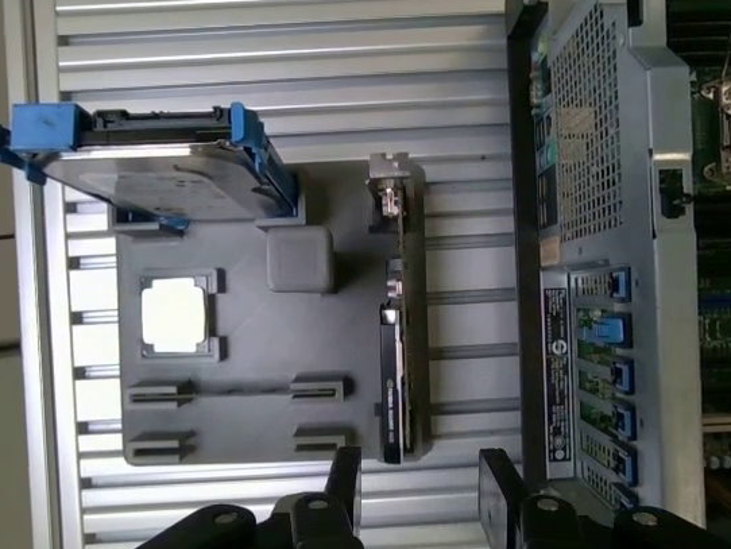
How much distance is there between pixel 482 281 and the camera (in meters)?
0.377

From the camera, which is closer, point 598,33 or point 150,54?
point 598,33

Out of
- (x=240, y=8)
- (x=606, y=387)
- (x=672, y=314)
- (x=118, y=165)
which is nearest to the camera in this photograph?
(x=672, y=314)

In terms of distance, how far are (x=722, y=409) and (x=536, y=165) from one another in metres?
0.208

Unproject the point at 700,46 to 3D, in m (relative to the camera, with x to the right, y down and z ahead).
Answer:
(0.227, -0.154, 0.357)

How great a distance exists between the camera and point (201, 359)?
36.3 cm

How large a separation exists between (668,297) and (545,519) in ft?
0.471

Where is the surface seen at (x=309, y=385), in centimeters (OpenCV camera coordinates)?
(-3.7, 7.3, 34.9)

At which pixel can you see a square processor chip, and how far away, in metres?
[178,314], 0.362 metres

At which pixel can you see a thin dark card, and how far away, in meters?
(390, 377), 0.299 meters

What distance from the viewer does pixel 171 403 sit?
35.1 cm

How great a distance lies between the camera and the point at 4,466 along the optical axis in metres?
1.256

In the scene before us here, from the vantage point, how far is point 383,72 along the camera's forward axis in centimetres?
38.7

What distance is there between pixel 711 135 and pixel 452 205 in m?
0.179

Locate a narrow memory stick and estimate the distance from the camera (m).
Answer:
(242,393), 0.370 m

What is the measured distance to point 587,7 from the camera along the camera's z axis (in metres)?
0.266

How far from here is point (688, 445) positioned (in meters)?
0.202

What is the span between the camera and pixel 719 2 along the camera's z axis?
0.358 metres

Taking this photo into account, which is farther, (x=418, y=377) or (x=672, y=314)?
(x=418, y=377)

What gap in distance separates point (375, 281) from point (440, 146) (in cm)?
10.7
